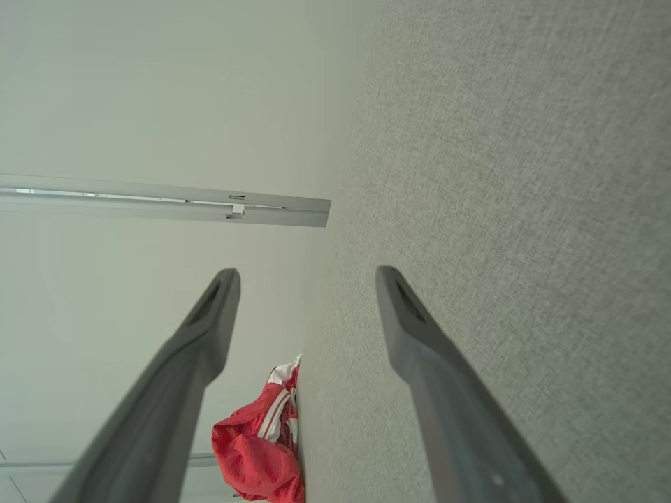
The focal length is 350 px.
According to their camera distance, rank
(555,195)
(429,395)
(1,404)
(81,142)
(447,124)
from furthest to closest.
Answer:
(1,404), (81,142), (447,124), (555,195), (429,395)

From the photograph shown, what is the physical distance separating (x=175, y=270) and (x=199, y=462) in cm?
85.2

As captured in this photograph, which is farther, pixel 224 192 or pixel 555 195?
pixel 224 192

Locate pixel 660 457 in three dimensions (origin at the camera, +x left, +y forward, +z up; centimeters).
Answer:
(-9.7, 10.8, -6.2)

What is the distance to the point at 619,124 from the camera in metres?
0.12

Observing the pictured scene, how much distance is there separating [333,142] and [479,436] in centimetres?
71.2

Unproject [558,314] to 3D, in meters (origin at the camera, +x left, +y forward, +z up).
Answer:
(-0.084, 0.140, -0.024)

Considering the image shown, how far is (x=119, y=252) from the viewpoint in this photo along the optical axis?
2.452ft

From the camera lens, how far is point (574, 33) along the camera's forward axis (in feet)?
0.44

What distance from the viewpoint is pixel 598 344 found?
12.6cm

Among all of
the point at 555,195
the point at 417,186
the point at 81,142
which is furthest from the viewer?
the point at 81,142

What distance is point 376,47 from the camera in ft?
1.03

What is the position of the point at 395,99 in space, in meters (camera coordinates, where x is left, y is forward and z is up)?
(-0.045, 0.267, 0.116)

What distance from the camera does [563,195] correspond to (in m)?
0.14

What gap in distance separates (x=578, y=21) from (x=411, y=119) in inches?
4.66

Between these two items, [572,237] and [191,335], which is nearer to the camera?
[191,335]

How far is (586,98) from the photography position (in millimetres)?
130

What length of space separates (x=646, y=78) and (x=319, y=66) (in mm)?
621

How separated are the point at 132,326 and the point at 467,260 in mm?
927

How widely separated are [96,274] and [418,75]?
0.83 metres

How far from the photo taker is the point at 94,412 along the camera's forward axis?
98.6 cm

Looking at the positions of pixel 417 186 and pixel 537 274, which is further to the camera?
pixel 417 186

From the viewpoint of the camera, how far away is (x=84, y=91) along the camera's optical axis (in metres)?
0.57
